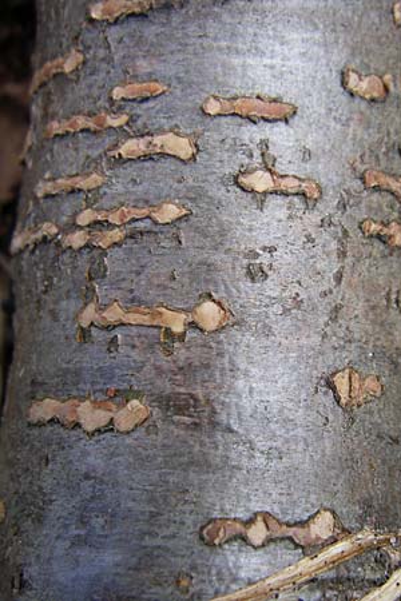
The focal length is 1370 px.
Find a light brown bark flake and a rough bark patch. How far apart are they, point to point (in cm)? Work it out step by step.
Light brown bark flake: at (274, 529), depth ≈ 29.9 cm
Rough bark patch: at (157, 315), depth ≈ 31.3 cm
Offset in the image plane ≈ 5.3 cm
Depth offset = 31.3 - 29.9 = 1.4 cm
Straight-line distance = sqrt(offset in the image plane^2 + depth offset^2) = sqrt(5.3^2 + 1.4^2) = 5.5 cm
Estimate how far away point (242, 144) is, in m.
0.320
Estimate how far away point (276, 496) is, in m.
0.302
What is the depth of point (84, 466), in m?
0.310
